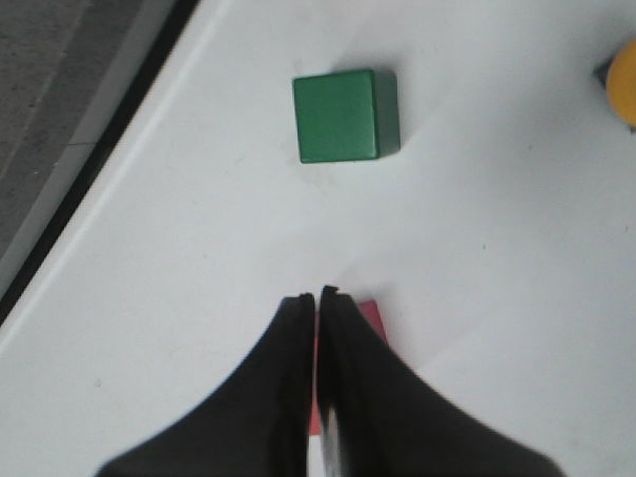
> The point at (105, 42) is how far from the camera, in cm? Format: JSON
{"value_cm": 31}
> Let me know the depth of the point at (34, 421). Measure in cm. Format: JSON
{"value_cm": 55}
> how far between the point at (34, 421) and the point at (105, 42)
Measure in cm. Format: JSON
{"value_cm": 42}
